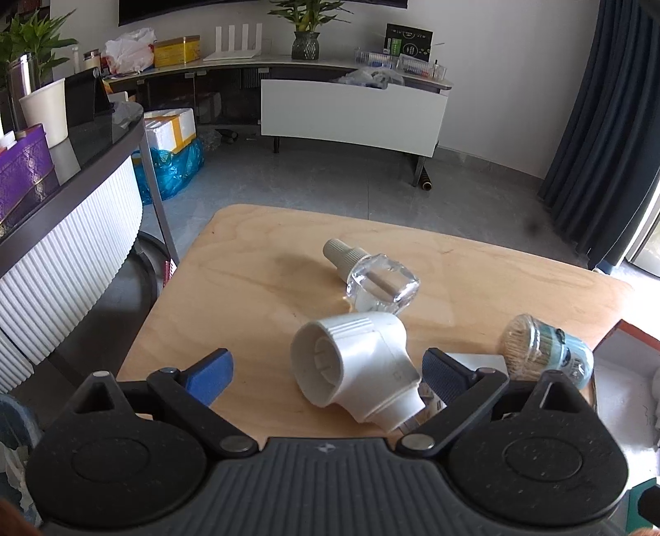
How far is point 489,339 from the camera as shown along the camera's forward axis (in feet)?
0.71

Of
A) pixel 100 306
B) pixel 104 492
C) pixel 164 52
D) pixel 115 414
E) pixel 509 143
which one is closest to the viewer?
pixel 104 492

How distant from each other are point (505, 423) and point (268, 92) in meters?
1.04

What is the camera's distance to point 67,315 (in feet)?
1.04

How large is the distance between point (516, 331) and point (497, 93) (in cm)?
142.8

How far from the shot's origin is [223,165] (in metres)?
1.15

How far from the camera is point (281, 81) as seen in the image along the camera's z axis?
2.658 ft

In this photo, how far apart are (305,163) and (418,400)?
1199mm

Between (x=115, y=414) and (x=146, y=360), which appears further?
(x=146, y=360)

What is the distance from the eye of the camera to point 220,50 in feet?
3.36

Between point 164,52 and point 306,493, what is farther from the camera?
point 164,52

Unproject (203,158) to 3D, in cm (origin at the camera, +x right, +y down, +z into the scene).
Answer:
(-51.2, -51.6, 112.7)

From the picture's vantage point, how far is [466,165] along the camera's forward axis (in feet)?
4.49

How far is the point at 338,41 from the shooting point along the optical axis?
1.01m

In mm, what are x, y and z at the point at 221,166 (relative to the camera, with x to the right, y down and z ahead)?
(-433, -475, 1140)

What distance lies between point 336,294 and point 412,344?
0.07 meters

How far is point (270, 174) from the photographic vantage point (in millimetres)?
1123

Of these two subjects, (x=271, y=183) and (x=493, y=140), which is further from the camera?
(x=493, y=140)

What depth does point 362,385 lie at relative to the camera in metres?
0.14

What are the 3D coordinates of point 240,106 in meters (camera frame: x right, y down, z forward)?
(-0.385, -0.784, 1.166)

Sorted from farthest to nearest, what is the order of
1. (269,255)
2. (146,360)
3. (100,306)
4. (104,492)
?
(100,306) → (269,255) → (146,360) → (104,492)

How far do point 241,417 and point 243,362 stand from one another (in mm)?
37

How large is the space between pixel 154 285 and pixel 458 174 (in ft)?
4.35
